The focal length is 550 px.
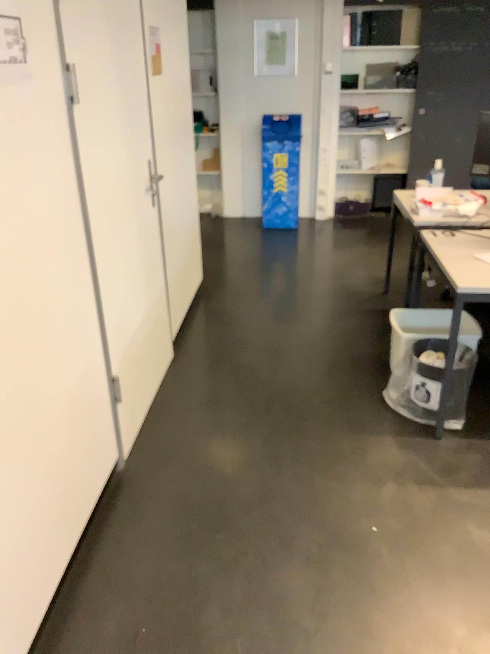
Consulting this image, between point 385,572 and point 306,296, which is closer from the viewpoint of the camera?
point 385,572

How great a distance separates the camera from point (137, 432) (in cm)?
257

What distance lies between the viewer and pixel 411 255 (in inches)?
120

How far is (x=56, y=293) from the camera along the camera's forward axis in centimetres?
169

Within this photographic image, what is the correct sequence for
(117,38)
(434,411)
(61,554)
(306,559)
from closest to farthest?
(61,554) < (306,559) < (117,38) < (434,411)

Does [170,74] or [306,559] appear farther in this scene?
[170,74]

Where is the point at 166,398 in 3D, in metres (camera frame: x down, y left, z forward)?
(0.40, 0.40, 2.83)

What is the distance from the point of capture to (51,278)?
5.40ft

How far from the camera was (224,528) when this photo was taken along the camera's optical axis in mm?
2025

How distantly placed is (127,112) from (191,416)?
1.43 m

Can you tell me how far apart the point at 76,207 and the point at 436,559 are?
66.9 inches

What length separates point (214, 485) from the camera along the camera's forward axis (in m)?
2.24

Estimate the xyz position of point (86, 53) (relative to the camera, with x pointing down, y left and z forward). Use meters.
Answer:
(-0.92, 0.54, 1.90)

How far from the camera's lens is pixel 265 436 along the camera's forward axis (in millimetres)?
2525

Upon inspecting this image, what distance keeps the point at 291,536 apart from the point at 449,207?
7.16 ft

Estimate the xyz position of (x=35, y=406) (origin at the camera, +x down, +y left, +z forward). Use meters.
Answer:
(0.25, 0.59, 1.57)

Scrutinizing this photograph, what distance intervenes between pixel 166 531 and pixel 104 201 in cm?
125

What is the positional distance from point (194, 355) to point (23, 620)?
1.84 m

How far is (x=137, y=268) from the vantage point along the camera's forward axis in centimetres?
256

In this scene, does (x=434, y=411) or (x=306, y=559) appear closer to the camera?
(x=306, y=559)

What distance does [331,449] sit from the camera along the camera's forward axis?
2422 millimetres

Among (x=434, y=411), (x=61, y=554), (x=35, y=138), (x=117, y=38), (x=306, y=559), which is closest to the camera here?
(x=35, y=138)

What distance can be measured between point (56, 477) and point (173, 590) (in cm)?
53
